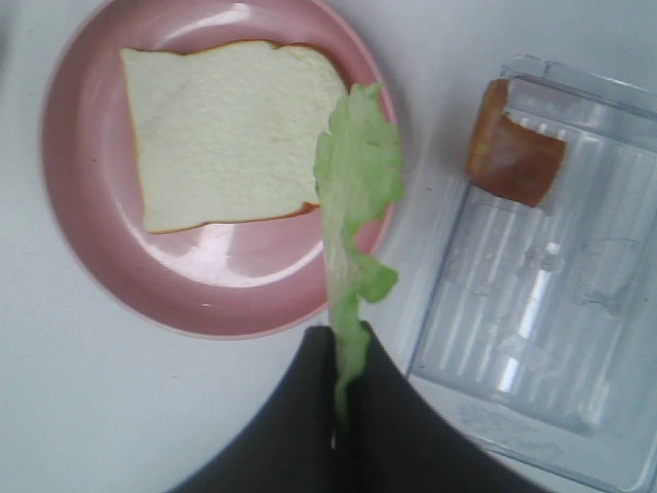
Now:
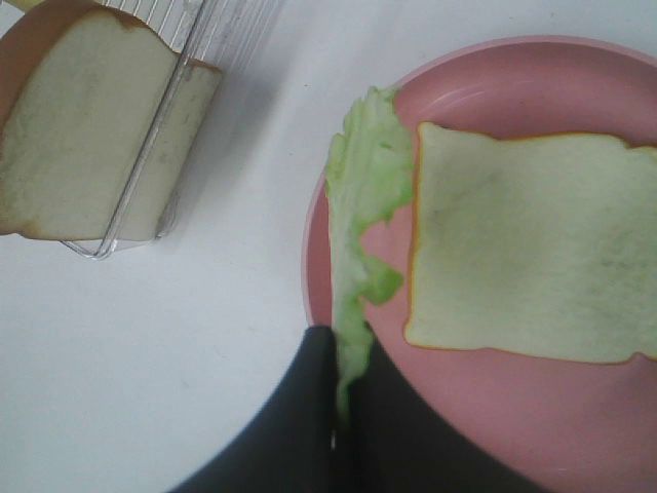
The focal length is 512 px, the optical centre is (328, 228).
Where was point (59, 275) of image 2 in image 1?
out of view
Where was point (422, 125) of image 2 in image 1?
[122, 51]
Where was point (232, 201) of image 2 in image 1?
out of view
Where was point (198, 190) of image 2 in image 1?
out of view
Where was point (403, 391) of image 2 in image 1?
on the gripper
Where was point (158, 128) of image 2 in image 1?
out of view
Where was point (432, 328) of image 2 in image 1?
[163, 216]
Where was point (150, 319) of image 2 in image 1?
out of view
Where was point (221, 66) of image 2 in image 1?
out of view
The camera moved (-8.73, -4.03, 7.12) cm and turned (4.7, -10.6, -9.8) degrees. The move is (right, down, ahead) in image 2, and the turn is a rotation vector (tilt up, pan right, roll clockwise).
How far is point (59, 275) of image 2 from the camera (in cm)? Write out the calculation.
Match in image 1: out of view, so can't triangulate
Estimated depth: about 32.6 cm
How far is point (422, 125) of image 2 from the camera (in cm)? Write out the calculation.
Match in image 1: (122, 51)
Lens distortion: small
Without the rotation = (122, 51) rotated by (-4.7, 10.6, 9.8) degrees = (256, 82)
Disparity in x = 256 - 422 = -166 px
Pixels from centre = 256 - 328 = -72 px
Depth = (focal length * move right - pixels from centre * move ahead) / disparity = (512 * (-8.73) - (-72) * 7.12) / (-166) = (-4469.76 - (-512.64)) / (-166) = -3957.12 / (-166) = 23.8 cm
